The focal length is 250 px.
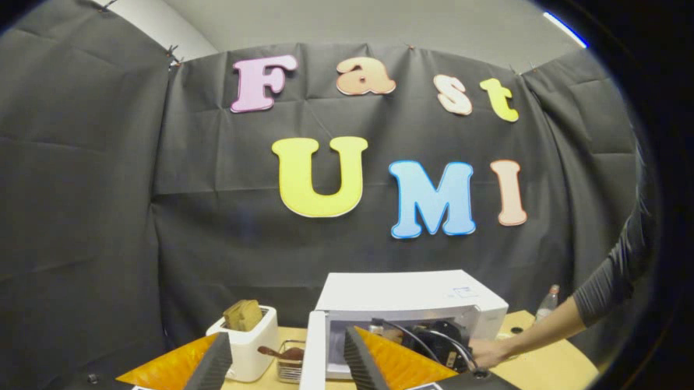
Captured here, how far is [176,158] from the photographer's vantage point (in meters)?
0.803

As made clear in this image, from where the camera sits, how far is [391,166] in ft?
2.988

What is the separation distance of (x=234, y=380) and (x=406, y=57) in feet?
5.185

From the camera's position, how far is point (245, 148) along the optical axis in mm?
869

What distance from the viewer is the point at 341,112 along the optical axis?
0.967 meters

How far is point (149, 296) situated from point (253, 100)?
3.294 ft

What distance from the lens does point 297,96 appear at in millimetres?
964

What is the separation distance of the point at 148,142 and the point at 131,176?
197 mm

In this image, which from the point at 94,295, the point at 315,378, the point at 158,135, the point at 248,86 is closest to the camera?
the point at 315,378

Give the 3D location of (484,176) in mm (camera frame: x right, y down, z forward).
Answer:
(591, -104, 946)

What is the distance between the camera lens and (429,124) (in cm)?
97.9

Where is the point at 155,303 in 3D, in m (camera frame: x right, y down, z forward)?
(-0.709, 0.464, 0.650)

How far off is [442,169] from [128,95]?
1.324 meters

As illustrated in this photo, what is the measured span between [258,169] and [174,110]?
53.9cm

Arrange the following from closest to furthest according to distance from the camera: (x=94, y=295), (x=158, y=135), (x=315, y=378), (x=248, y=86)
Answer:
(x=315, y=378), (x=94, y=295), (x=158, y=135), (x=248, y=86)

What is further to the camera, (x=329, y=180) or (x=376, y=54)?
(x=376, y=54)

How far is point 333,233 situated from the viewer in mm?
844

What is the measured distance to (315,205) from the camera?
2.797 ft

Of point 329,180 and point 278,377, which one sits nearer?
point 278,377

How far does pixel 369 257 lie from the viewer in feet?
2.778

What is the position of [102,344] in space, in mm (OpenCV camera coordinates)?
(-755, 543, 351)

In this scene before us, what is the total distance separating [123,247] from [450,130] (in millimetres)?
1360
